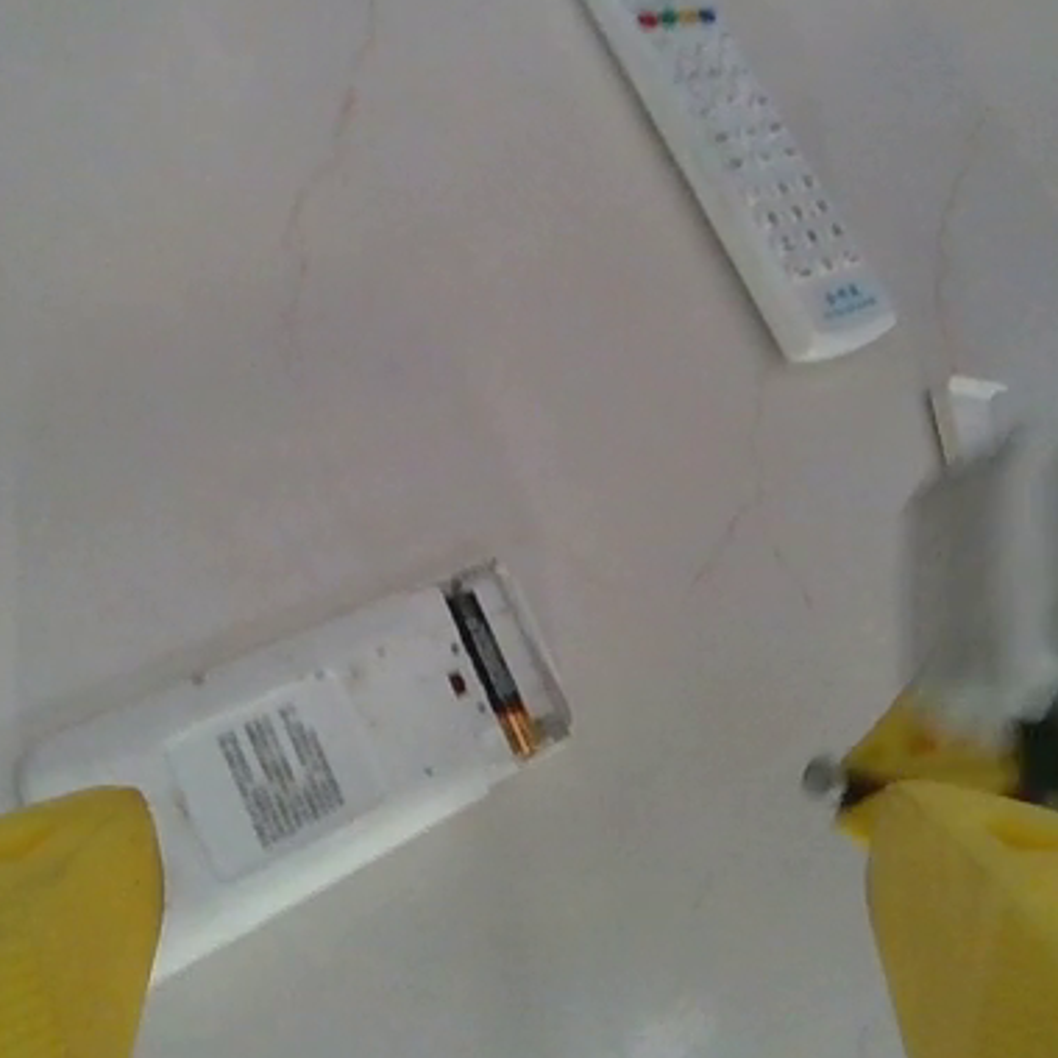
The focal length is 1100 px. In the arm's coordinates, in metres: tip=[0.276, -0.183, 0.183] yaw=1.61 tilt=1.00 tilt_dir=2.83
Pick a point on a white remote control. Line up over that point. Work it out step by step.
White remote control: at (819, 296)
Spot straight below the gripper: (133, 918)
Gap right in the image ~ 0.194 m
Gap up in the image ~ 0.195 m
Image right, in the arm's axes = (cos(yaw), sin(yaw)) = (cos(1.61), sin(1.61)) = (-0.039, 0.999)
Image up, in the arm's axes = (-sin(yaw), cos(yaw)) = (-0.999, -0.039)
Move = gap right * image right + gap up * image up = 0.194 * (-0.039, 0.999) + 0.195 * (-0.999, -0.039) = (-0.202, 0.186) m
Target = tip + move = (0.276, -0.183) + (-0.202, 0.186) = (0.074, 0.003) m
Length of the move = sqrt((-0.202)**2 + 0.186**2) = 0.275 m
Lined up to begin with (within 0.02 m)? 0.275 >= 0.02, so no
